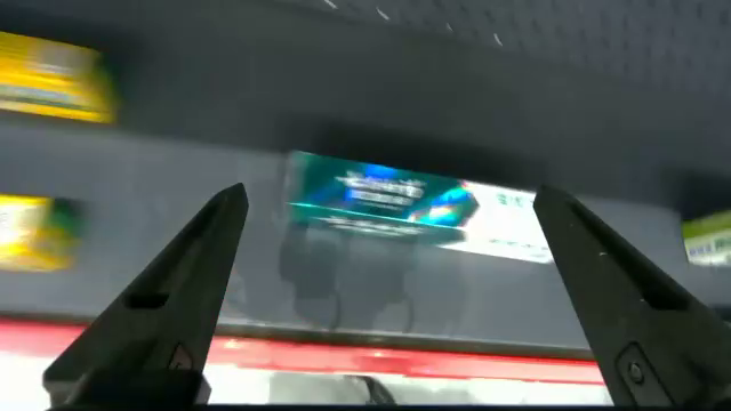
Query: quick q: the box near (406, 206) under 50 cm from the cam? True or false?
Result: True.
Query: quick q: point (151, 134) under 10 cm from the cam? True or false?
Result: False.
Query: quick q: point (57, 64) under 10 cm from the cam? True or false?
Result: False.
